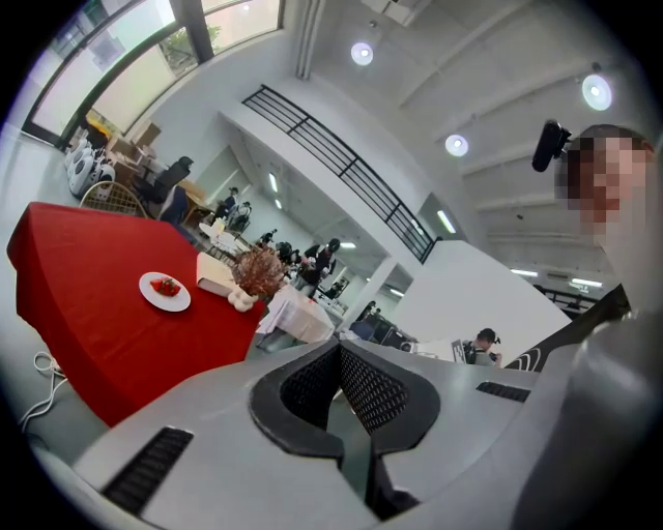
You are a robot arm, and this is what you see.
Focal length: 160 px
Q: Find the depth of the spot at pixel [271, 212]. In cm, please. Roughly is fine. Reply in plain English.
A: It's roughly 543 cm from the lens.
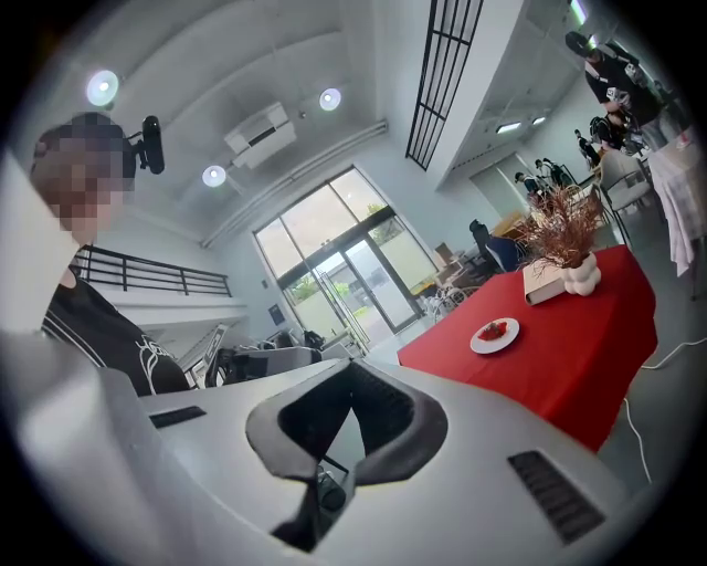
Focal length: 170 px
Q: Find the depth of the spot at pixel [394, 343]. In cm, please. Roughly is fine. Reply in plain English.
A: It's roughly 327 cm from the lens.
